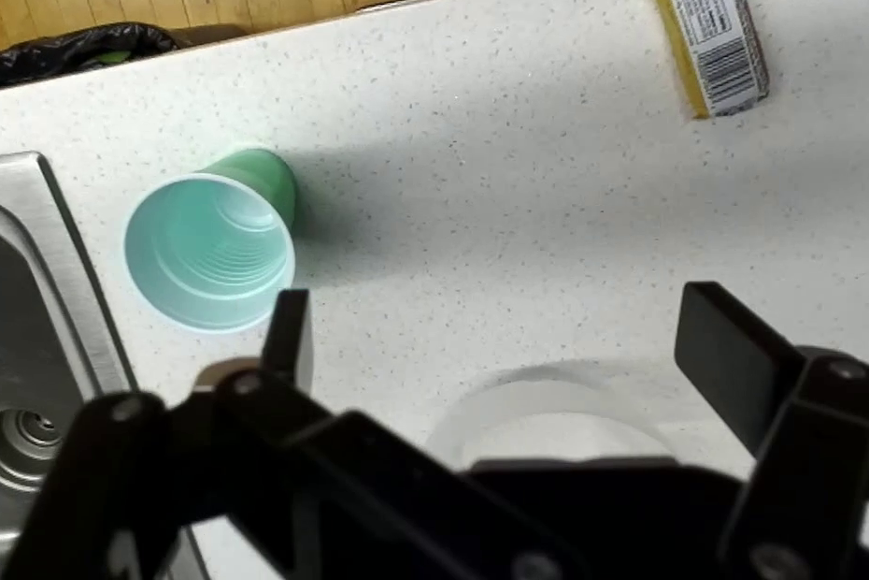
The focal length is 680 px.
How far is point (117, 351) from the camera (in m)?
0.523
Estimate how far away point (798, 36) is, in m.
0.410
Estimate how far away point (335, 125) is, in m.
0.447
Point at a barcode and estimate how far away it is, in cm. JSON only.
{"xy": [723, 62], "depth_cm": 39.2}
